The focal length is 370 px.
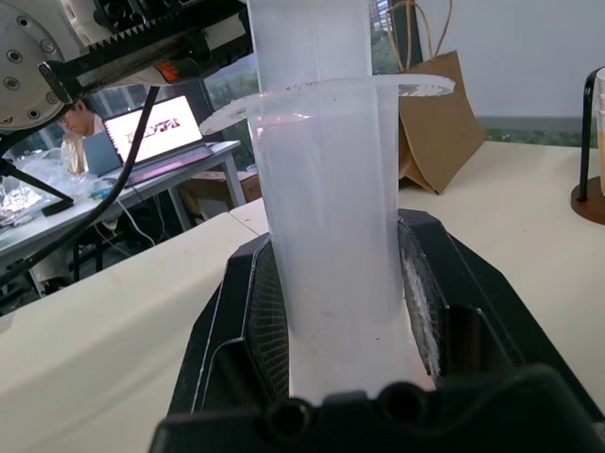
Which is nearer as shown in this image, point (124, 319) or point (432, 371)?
point (432, 371)

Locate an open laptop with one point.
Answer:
(162,126)

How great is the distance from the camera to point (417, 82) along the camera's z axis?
0.270ft

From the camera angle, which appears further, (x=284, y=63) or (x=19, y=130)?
(x=19, y=130)

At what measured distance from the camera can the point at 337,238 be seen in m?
0.086

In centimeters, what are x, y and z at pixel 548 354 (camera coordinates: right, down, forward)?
(4.3, 2.2, 6.2)

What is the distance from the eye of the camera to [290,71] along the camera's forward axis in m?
0.082

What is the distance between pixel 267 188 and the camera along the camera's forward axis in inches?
3.41

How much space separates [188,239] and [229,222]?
0.230ft

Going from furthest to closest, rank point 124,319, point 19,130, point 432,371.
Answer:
point 124,319 → point 19,130 → point 432,371

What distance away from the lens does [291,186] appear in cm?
8.4

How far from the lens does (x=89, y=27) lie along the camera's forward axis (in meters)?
0.160

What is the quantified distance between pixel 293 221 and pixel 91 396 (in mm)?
287

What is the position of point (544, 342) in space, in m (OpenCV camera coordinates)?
(0.043, 0.020, 0.064)

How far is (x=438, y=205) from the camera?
47.2 cm

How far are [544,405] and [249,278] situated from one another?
0.053 m

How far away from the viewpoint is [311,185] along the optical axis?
0.271 ft
